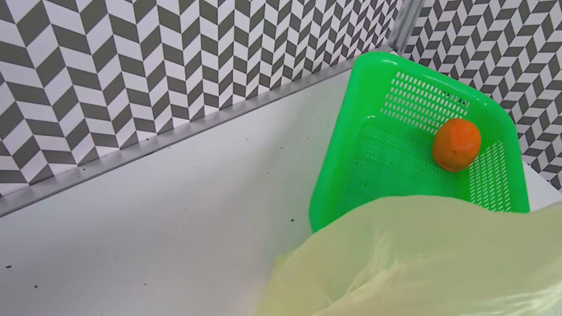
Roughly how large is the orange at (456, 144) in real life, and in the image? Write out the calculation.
Physical size ≈ 6.7 cm
Edge pixels: (438, 131), (475, 158)
Size in the image = √((475 - 438)² + (158 - 131)²) = 46 px
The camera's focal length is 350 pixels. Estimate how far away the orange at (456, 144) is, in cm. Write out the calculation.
Distance = focal length · physical size / size in the image = 350 · 6.7 / 46 = 51.0 cm
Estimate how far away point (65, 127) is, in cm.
37.7
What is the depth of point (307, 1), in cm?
50.3
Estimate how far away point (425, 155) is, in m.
0.59
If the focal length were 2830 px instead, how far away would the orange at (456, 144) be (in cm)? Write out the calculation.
Distance = focal length · physical size / size in the image = 2830 · 6.7 / 46 = 412.2 cm
